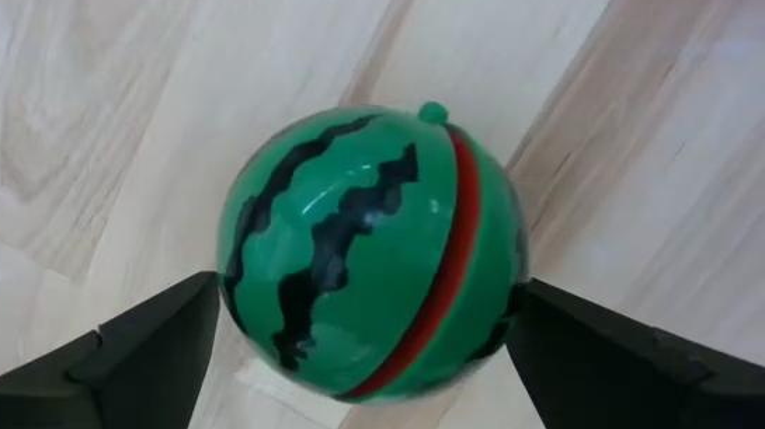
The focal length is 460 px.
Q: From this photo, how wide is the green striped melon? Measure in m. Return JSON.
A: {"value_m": 0.060}
